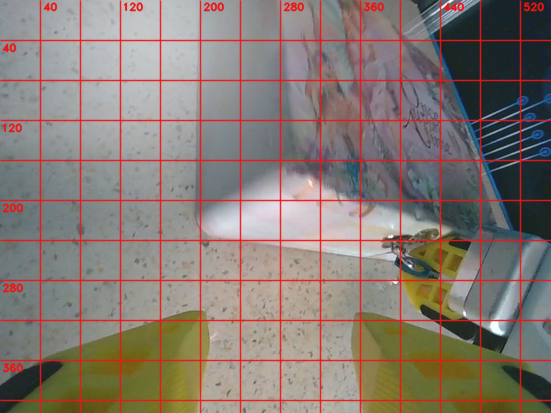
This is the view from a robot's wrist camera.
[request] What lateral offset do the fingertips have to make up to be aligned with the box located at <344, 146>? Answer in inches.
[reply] Right by 1.2 in
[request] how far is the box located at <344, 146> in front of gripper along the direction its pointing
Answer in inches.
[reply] 3.4 in
